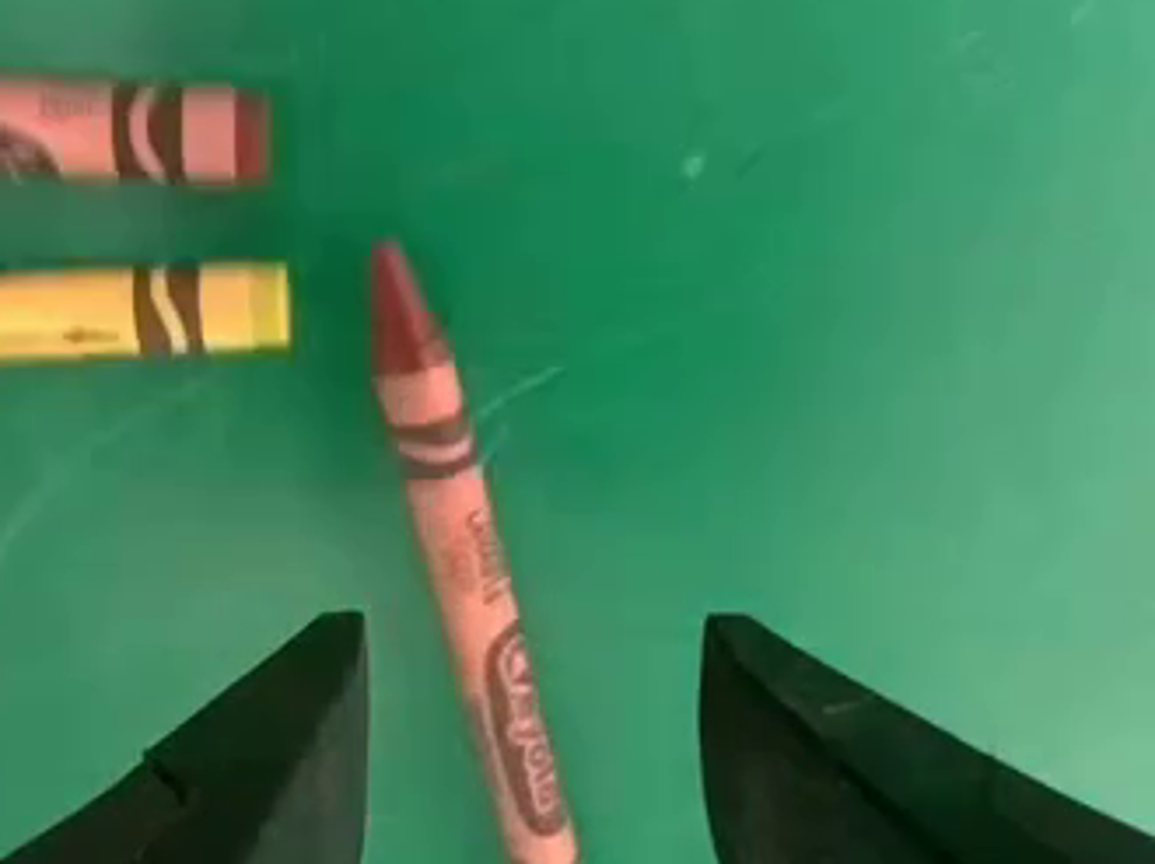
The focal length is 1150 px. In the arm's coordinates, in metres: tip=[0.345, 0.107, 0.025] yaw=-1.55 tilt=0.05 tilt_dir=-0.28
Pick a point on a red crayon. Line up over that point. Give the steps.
Red crayon: at (474, 603)
Going straight down, the gripper lands at: (536, 578)
Gap right in the image ≈ -0.007 m
Gap up in the image ≈ 0.000 m
Image right, in the arm's axes = (cos(yaw), sin(yaw)) = (cos(-1.55), sin(-1.55)) = (0.021, -1.000)
Image up, in the arm's axes = (-sin(yaw), cos(yaw)) = (1.000, 0.021)
Move = gap right × image right + gap up × image up = -0.007 × (0.021, -1.000) + 0.000 × (1.000, 0.021) = (0.000, 0.007) m
New position = tip + move = (0.345, 0.107) + (0.000, 0.007) = (0.345, 0.114) m
Distance to move = √(0.000² + 0.007²) = 0.007 m
Lined up before moving (within 0.02 m)? 0.007 < 0.02, so yes
